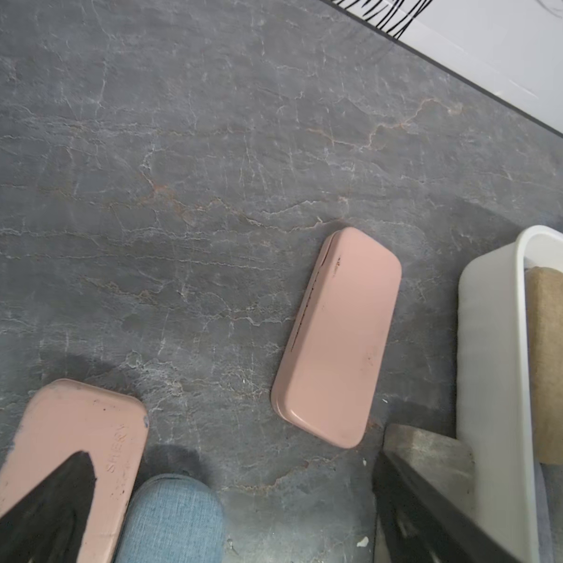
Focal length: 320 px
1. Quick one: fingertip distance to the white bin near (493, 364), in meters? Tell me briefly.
roughly 0.283 m
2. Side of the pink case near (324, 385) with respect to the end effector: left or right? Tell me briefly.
I'm going with right.
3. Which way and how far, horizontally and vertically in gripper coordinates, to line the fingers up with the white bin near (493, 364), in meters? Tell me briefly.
The gripper should go 0.222 m right and 0.092 m down.
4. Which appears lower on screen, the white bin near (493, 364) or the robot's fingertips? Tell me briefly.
In the photo, the robot's fingertips appear lower than the white bin near (493, 364).
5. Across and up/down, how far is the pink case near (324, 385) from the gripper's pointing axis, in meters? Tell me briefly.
Go 0.066 m right and 0.080 m down.
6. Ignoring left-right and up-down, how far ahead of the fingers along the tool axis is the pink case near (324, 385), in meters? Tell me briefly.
Around 0.114 m forward.
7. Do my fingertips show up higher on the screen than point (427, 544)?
Yes.
